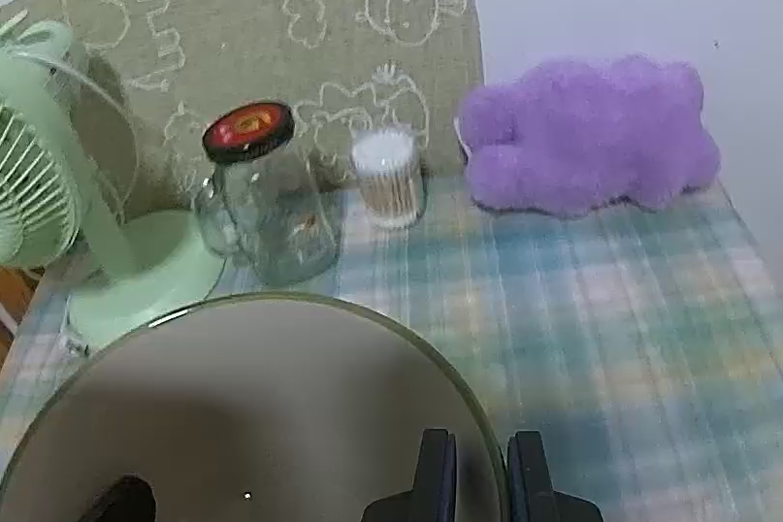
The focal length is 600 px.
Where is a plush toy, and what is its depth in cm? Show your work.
Pixel: (569, 139)
Opposite edges: (580, 62), (593, 208)
Apparent size = sqrt((593 - 580)^2 + (208 - 62)^2) = 147 px
Real size ≈ 12.6 cm
Distance from the camera = focal length * real size / apparent size = 600 * 12.6 / 147 = 51.4 cm
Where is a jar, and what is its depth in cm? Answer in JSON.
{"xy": [277, 205], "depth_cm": 42.9}
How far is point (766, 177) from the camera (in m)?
0.63
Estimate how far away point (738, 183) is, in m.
0.63
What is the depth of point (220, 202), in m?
0.43
